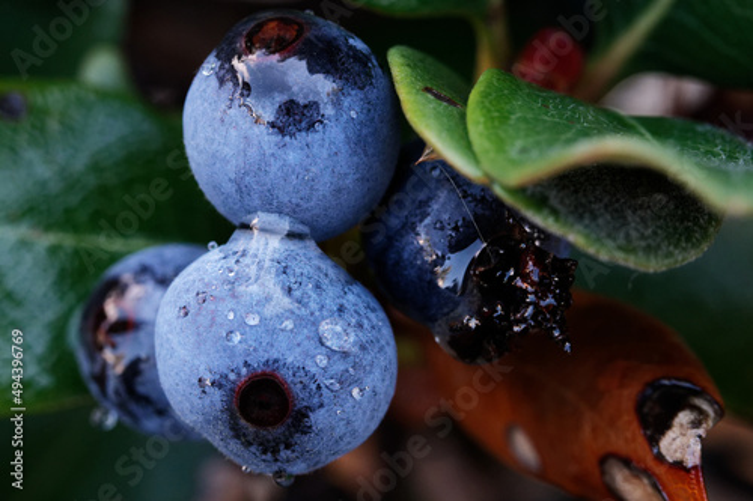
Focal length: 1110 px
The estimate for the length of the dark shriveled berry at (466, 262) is 1.0 cm.
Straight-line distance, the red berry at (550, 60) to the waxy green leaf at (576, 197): 2.9 cm.
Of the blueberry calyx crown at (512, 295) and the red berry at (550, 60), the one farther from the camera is the red berry.
